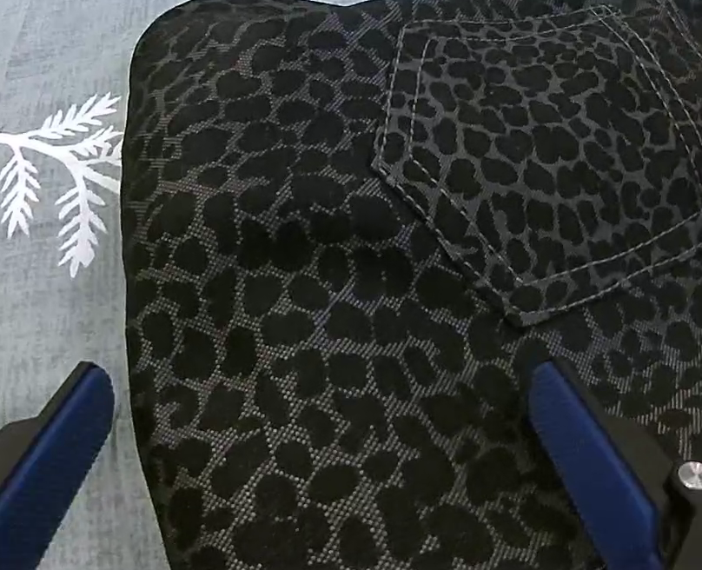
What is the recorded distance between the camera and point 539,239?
0.417 ft

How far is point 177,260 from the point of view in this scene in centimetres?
12.0

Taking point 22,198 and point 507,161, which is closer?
point 507,161

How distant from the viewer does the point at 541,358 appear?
0.120 metres

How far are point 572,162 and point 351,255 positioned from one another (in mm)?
67

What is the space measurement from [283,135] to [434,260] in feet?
0.162

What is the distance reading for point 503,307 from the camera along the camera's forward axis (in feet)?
0.401

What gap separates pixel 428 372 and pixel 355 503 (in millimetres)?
33

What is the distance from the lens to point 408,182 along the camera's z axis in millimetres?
127

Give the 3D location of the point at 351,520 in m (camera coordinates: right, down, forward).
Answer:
(0.001, 0.045, 0.095)

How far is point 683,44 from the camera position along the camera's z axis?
0.151m

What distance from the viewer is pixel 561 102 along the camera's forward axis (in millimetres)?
142

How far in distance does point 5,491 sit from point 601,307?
0.439ft

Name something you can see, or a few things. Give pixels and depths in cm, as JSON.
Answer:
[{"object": "pants", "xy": [416, 293], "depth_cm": 12.0}, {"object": "back pocket", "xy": [555, 162], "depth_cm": 13.4}]

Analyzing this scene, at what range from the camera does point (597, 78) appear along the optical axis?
14.5cm

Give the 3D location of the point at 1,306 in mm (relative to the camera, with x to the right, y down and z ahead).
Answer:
(-126, 12, 164)

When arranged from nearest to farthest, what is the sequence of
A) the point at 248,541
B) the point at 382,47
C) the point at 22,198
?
1. the point at 248,541
2. the point at 382,47
3. the point at 22,198

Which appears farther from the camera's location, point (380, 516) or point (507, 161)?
point (507, 161)
